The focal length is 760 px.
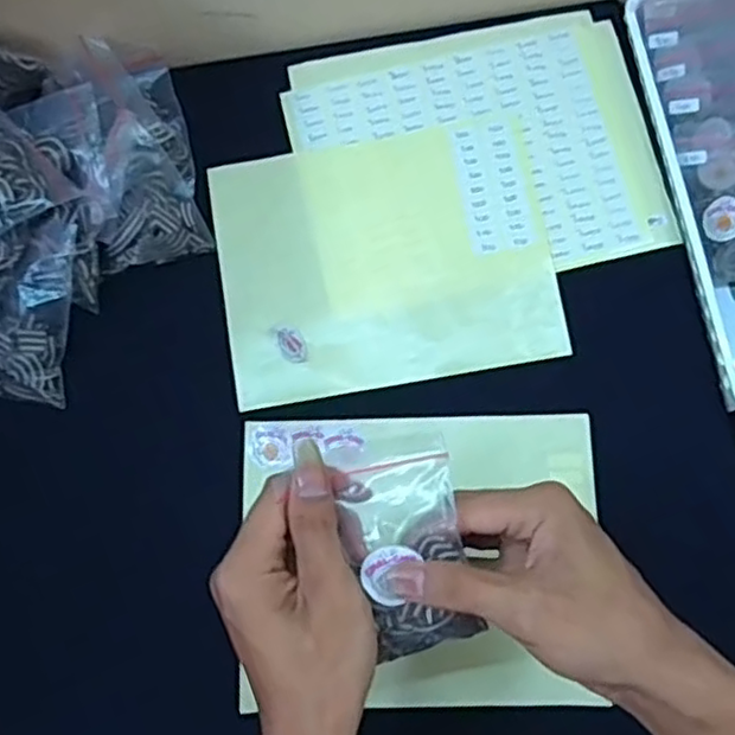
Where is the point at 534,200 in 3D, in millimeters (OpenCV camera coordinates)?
(108, -108, 491)

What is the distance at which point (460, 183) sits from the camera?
49.5 cm

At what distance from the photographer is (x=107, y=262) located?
0.488 metres

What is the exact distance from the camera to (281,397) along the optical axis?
0.473 meters

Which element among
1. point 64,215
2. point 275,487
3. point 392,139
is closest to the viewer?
point 275,487

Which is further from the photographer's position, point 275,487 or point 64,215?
point 64,215

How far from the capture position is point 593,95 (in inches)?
19.89

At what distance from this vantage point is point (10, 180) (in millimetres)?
451

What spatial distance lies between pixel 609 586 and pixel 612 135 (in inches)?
12.51

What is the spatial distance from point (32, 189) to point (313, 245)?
0.170m

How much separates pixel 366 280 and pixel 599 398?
19.5 cm

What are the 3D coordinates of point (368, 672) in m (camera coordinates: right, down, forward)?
(0.000, 0.127, 0.318)

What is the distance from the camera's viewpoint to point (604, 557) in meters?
0.315

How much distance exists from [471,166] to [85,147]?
0.790 ft

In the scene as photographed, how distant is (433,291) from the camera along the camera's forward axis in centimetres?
48.1

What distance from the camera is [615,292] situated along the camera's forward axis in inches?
20.83

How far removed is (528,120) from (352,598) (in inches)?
13.23

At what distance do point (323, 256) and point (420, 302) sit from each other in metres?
0.070

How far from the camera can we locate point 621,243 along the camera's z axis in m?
0.483

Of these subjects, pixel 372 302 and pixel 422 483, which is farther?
pixel 372 302

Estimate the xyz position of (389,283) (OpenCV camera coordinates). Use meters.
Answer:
(0.014, -0.053, 0.483)

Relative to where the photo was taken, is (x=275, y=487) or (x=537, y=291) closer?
(x=275, y=487)

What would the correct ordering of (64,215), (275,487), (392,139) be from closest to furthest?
(275,487)
(64,215)
(392,139)
